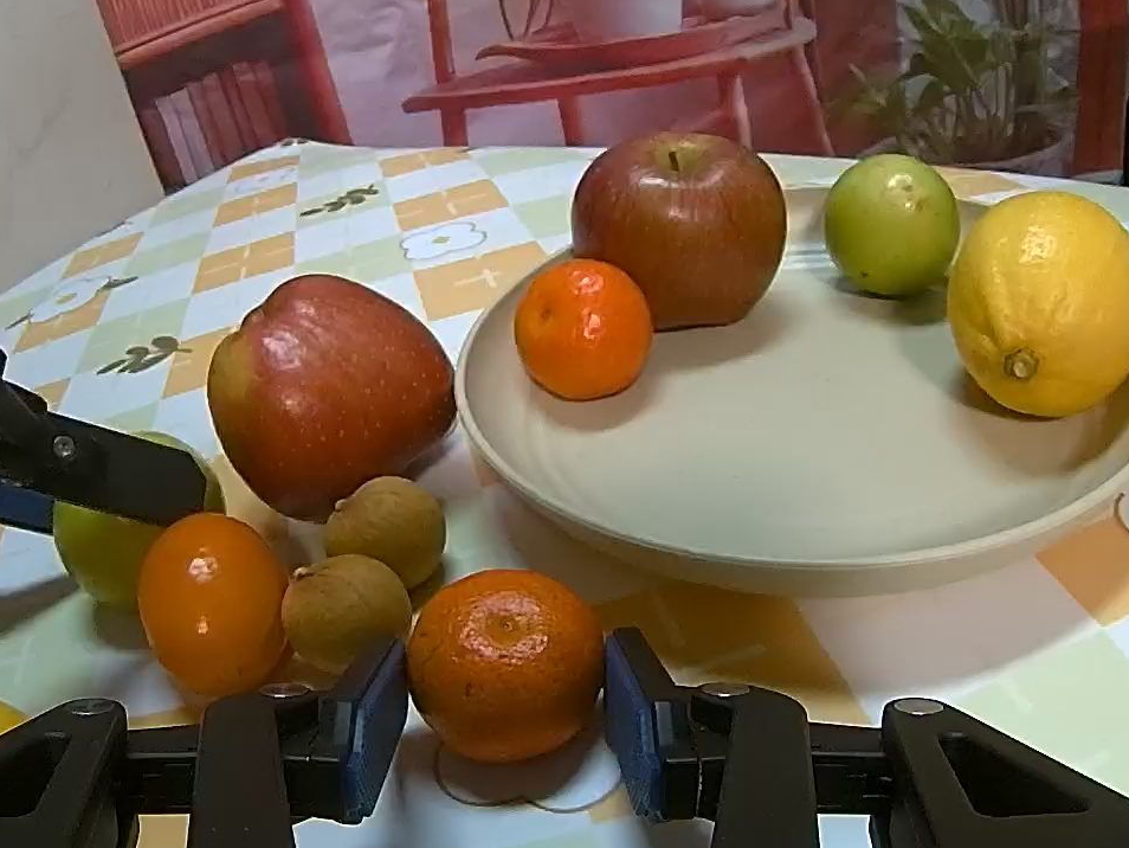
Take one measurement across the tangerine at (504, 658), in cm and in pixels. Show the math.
Physical size: about 3.2 cm
Edges: (504, 570), (504, 762)
Size in the image = 762 - 570 = 192 px
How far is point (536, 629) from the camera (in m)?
0.13
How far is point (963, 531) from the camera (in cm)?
17.6
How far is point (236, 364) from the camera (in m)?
0.21
